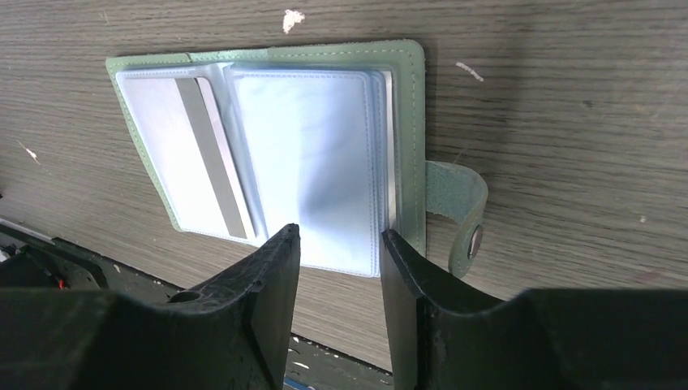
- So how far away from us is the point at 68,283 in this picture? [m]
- Depth: 0.378 m.
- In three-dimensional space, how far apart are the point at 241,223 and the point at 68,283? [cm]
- Looks like 32.0 cm.
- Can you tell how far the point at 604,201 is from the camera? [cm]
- Roughly 11.1 cm.
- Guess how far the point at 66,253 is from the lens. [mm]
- It's about 355 mm away.
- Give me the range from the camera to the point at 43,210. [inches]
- 13.1 in.
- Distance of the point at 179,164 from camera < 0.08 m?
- No
